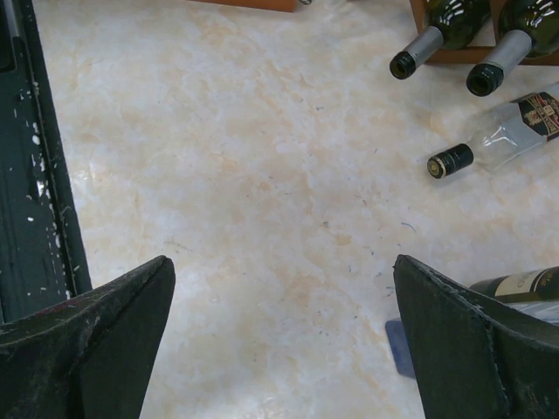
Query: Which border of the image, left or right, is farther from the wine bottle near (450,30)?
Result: left
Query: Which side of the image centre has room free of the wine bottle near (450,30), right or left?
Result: left
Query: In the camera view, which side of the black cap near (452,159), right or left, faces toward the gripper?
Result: left
